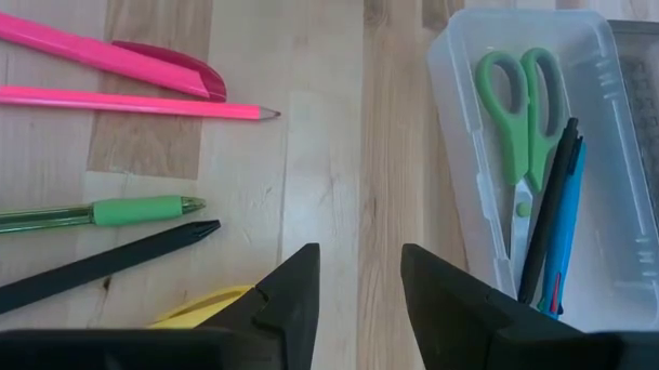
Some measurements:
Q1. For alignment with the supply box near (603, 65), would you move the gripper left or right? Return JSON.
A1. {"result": "right"}

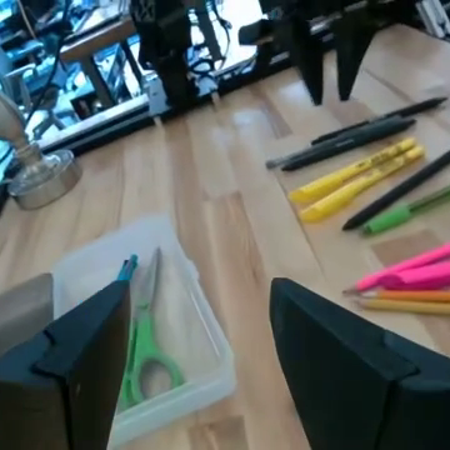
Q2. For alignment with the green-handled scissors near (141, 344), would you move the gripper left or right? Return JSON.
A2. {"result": "left"}

